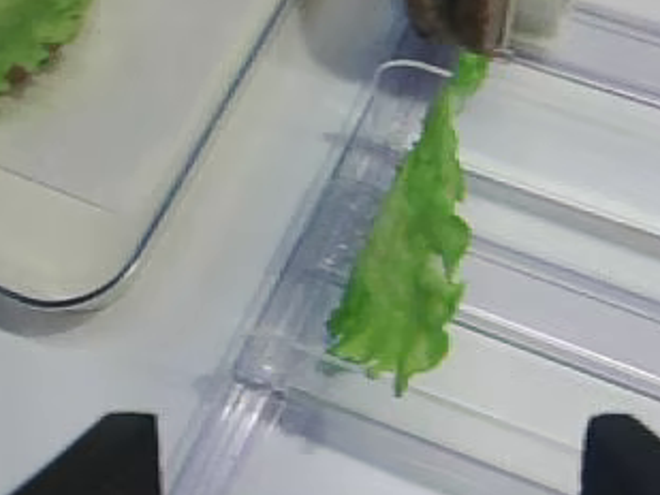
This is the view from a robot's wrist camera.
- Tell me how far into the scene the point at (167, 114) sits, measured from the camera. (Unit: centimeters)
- 41.5cm
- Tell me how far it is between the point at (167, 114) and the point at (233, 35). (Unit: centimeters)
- 4.4cm
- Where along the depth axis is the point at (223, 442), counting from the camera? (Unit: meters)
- 0.361m
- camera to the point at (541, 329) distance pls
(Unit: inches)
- 14.5in
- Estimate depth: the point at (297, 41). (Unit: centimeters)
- 42.8cm
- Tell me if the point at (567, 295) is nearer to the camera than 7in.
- Nope
